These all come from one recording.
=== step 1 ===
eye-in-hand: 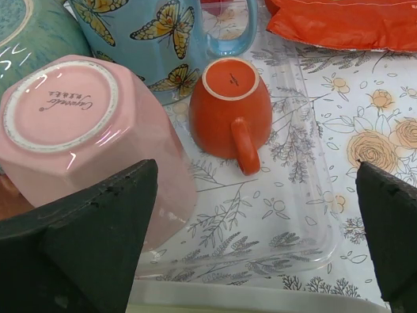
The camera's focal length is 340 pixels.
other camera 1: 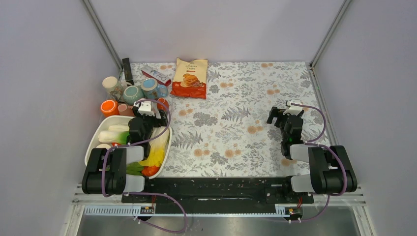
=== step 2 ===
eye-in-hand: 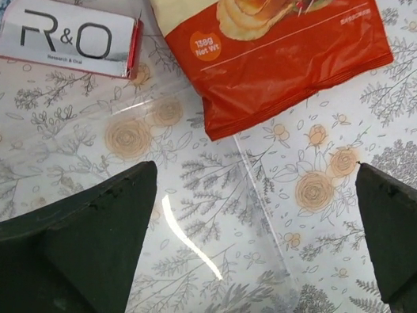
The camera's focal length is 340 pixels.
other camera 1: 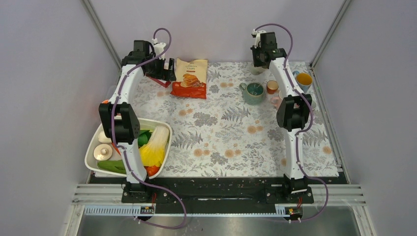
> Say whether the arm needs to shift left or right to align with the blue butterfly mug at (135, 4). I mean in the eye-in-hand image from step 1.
The answer is left.
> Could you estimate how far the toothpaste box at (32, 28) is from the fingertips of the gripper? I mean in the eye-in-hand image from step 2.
roughly 20.4 cm
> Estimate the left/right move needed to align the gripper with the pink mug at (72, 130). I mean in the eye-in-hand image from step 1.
Should be 7.4 cm to the left.
